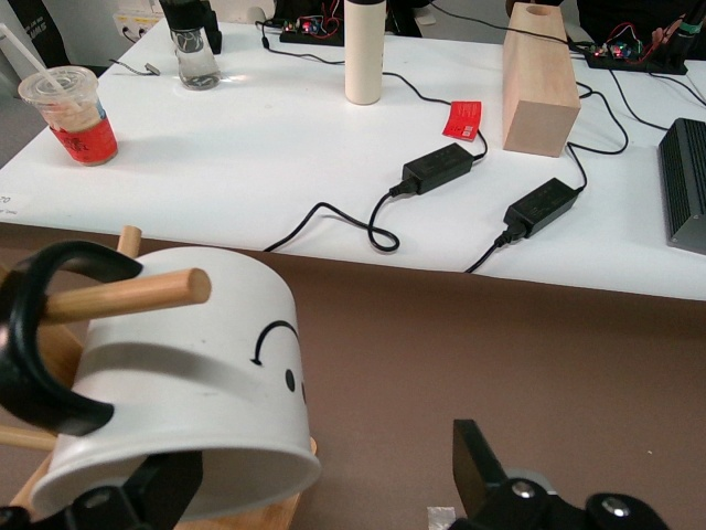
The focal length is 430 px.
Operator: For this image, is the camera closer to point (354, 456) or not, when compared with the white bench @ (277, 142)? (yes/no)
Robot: Yes
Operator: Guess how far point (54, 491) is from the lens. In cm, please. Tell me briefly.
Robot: In this image, the depth of point (54, 491) is roughly 13.3 centimeters.
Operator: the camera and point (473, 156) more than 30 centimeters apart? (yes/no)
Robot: Yes
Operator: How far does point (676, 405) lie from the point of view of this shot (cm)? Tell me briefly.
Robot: Measured from the camera, point (676, 405) is 43.8 centimeters away.
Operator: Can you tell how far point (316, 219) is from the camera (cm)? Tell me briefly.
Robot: From the lens, point (316, 219) is about 60.3 centimeters away.
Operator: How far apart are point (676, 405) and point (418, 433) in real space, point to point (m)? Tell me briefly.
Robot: Measured in 3D, the distance from point (676, 405) to point (418, 433) is 0.272 meters.
